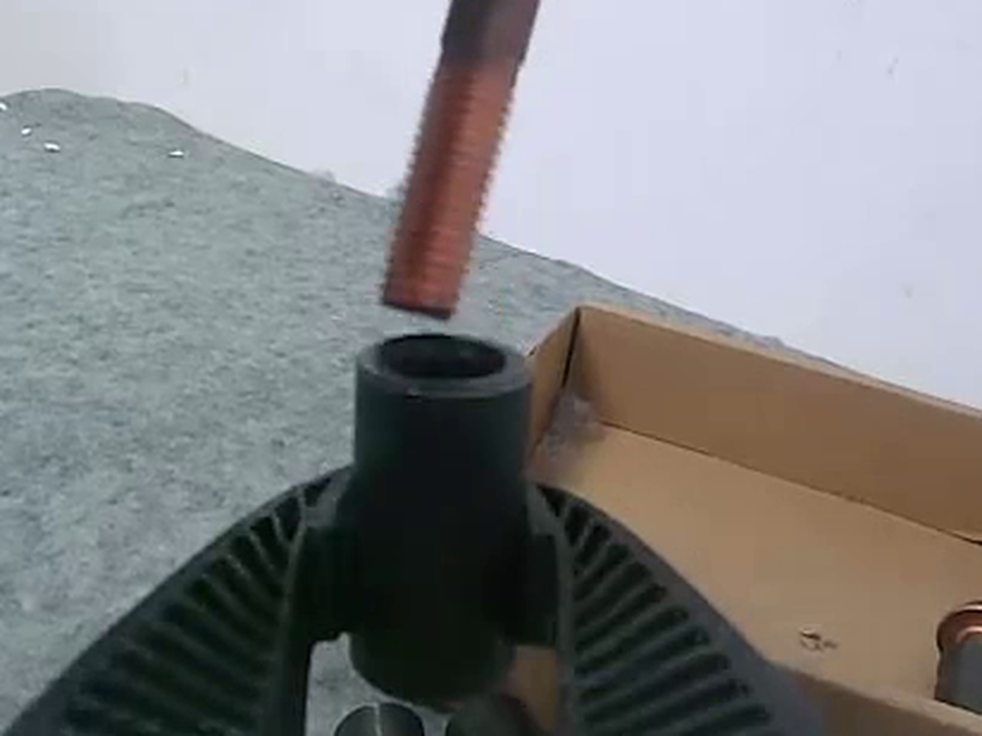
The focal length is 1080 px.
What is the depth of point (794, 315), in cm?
49.8
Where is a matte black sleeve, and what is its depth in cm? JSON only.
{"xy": [437, 479], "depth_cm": 10.5}
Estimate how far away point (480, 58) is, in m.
0.109
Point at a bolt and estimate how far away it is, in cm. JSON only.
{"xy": [468, 91], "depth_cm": 10.9}
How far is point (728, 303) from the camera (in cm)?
51.3
